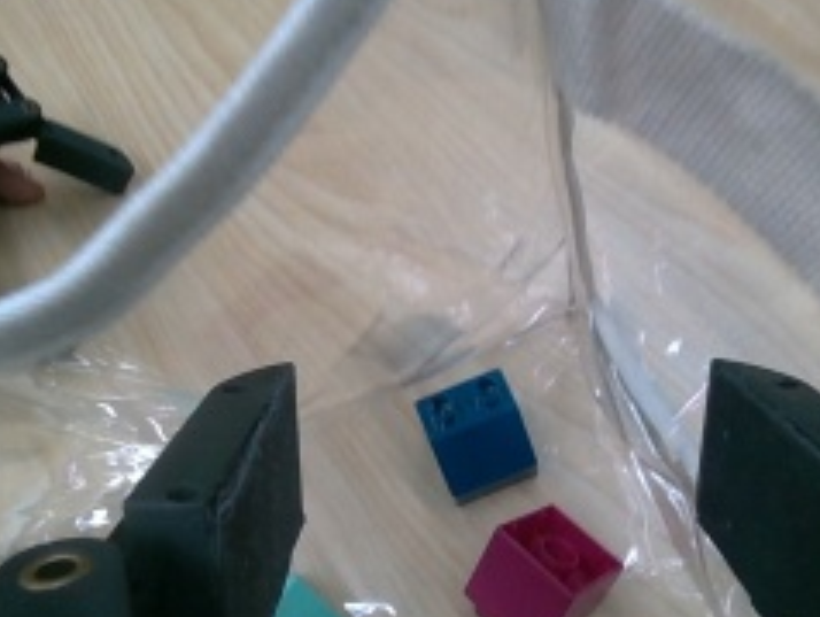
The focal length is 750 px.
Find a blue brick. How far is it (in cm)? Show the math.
Location: (477, 432)
Opposite edges: (457, 383), (499, 488)
Size in pixels = √((499 − 457)² + (488 − 383)²) = 113 px
Actual size ≈ 3.9 cm
Depth = focal length × actual size / size in pixels = 750 × 3.9 / 113 = 25.9 cm
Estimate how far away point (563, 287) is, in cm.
29.7
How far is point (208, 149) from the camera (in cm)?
8.0
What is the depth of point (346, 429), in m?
0.282
